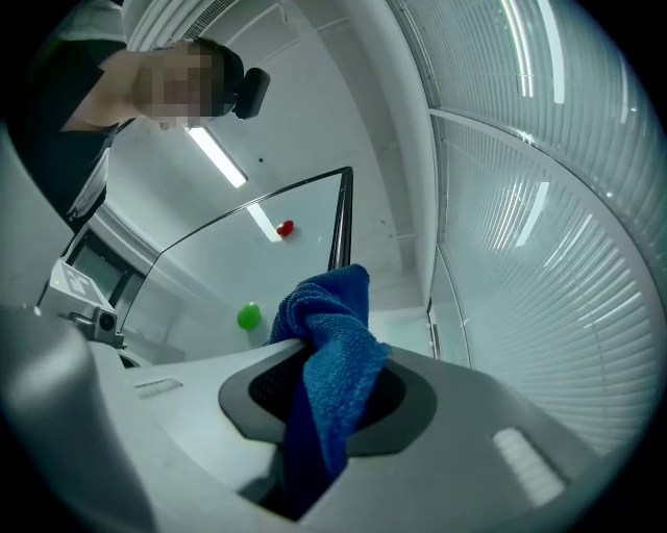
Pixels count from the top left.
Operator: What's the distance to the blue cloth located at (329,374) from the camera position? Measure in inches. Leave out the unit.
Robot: 2.8
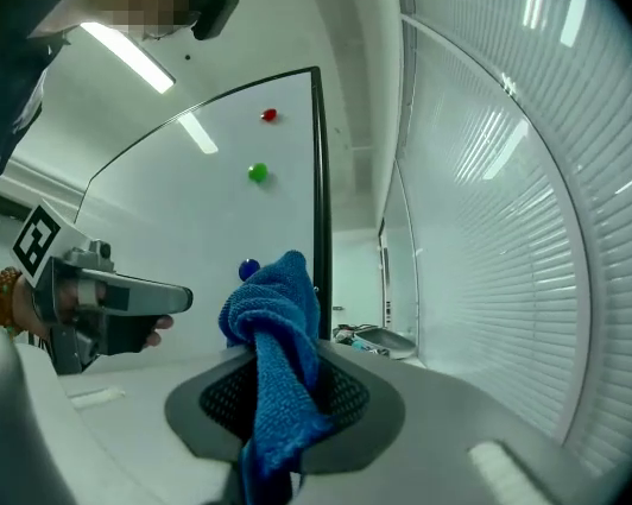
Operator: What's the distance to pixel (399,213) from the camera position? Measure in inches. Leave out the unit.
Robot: 68.1
